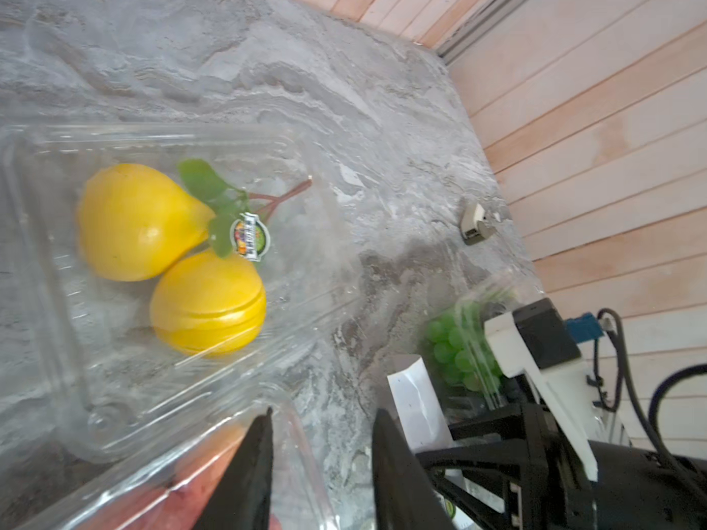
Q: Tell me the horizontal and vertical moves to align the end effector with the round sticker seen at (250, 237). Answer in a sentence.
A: Correction is 37 mm left and 6 mm up.
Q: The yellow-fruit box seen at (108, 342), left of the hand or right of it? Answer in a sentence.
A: I'm going with left.
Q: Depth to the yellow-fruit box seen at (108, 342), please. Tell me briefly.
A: Close to 186 mm.
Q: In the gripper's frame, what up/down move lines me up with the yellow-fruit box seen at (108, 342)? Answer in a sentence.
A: It's 46 mm down.
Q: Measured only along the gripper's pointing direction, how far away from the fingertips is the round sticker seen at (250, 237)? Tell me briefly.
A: 94 mm or so.
